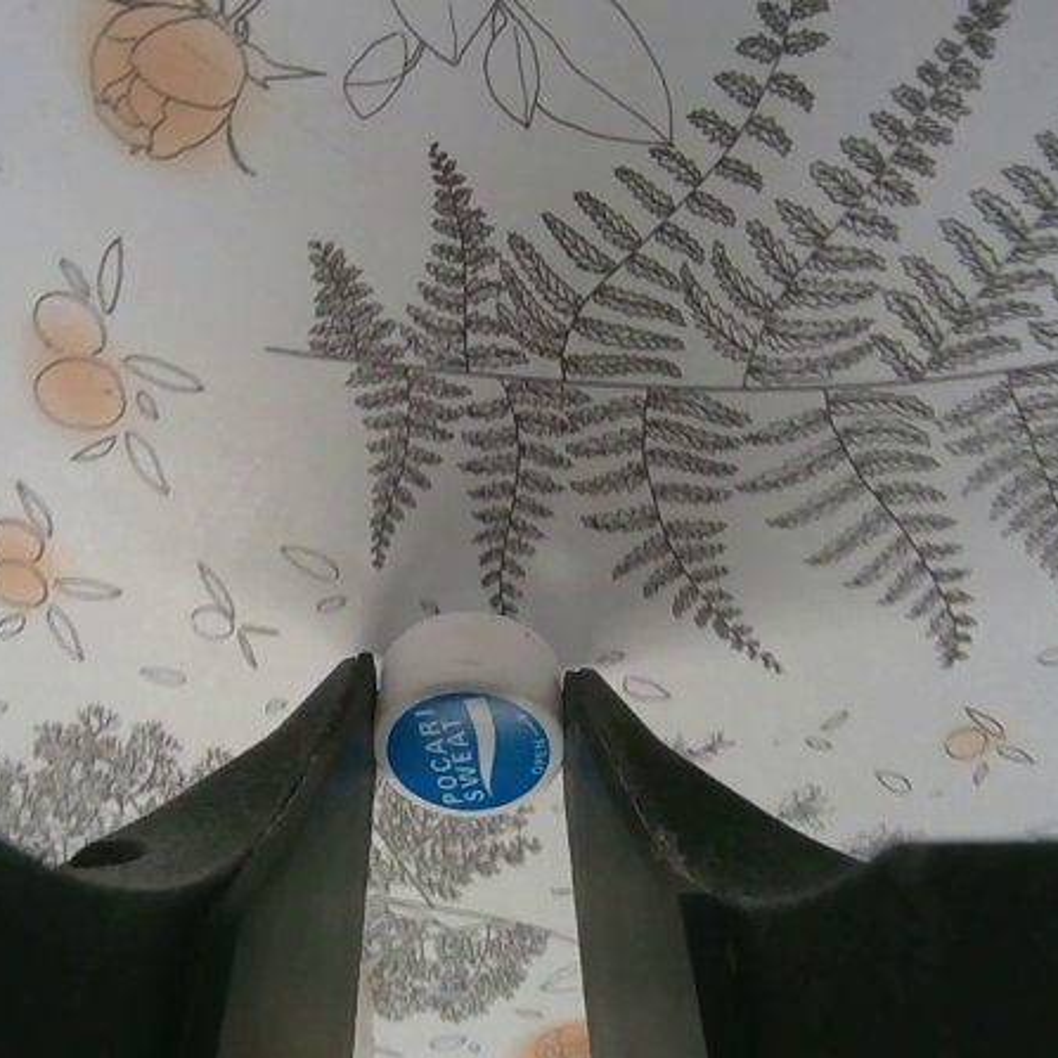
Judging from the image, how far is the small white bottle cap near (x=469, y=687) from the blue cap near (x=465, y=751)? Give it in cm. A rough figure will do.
~1 centimeter
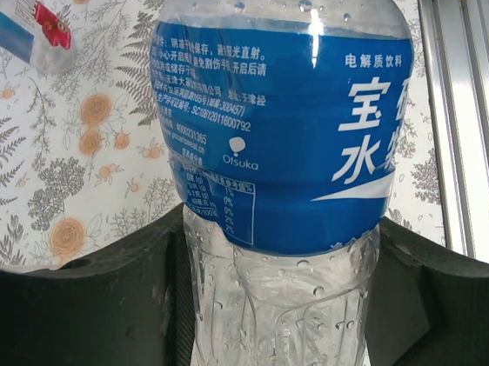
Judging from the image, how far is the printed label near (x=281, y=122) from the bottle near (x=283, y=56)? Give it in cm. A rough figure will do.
~1 centimeter
